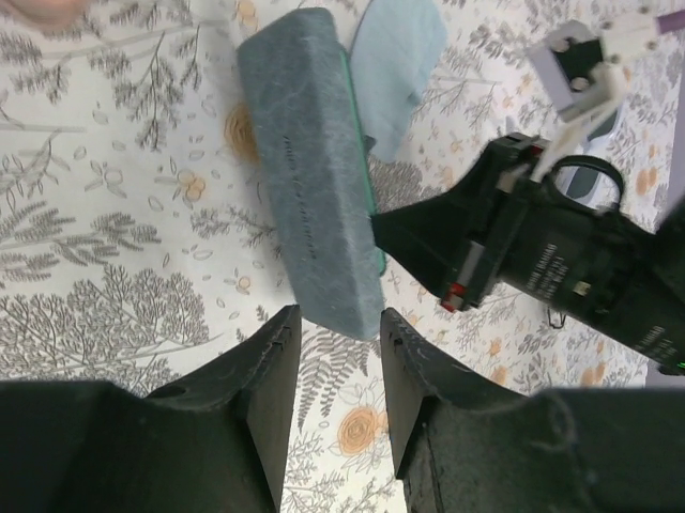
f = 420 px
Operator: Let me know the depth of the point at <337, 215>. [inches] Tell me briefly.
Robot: Approximately 8.2 in.
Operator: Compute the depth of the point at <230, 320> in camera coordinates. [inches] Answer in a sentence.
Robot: The camera is 10.3 in from the point at <230, 320>.
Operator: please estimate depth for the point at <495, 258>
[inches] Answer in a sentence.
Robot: Its depth is about 8.8 in.
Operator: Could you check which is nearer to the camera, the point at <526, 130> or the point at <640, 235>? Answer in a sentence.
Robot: That would be the point at <640, 235>.
